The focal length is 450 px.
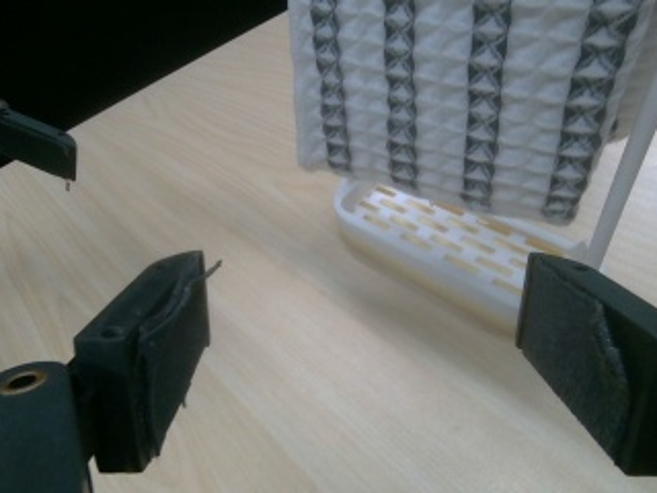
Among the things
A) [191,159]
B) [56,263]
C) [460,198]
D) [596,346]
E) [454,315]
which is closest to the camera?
[596,346]

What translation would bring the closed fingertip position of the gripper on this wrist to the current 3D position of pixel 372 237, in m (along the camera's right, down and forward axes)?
(0.020, -0.012, 0.162)

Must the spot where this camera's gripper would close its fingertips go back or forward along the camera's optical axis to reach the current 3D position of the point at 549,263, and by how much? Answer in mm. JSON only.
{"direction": "back", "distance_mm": 23}

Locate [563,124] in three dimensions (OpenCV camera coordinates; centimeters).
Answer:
(8.5, -4.4, 16.2)

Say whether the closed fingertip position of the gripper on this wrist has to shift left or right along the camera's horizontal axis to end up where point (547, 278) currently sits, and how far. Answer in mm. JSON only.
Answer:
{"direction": "right", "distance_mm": 37}

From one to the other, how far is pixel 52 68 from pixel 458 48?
0.97 meters

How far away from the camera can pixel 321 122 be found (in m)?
0.22

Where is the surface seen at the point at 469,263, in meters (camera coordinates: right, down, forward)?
(0.082, 0.010, 0.260)

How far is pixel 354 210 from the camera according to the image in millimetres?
304

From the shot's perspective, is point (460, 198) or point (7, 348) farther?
point (7, 348)

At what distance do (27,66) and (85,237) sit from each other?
27.47 inches

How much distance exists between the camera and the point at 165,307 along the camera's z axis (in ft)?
0.25

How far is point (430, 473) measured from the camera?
0.20 metres

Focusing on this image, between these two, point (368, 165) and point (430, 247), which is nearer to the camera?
point (368, 165)

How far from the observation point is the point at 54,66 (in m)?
0.88

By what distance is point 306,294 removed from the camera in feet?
0.92

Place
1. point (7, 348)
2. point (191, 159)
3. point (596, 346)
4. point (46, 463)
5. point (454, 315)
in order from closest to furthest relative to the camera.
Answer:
point (46, 463) < point (596, 346) < point (454, 315) < point (7, 348) < point (191, 159)

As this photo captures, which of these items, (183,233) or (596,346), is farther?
(183,233)

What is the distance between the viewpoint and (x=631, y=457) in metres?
0.07

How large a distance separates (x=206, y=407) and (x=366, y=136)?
16.5 cm

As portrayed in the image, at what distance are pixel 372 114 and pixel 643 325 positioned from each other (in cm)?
15.9

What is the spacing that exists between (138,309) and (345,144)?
0.17m

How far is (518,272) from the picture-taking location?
0.25m

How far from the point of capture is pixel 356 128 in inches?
8.47

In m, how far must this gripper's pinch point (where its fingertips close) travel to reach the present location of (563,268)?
0.05

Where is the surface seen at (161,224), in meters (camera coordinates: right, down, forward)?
(-0.132, -0.017, 0.351)
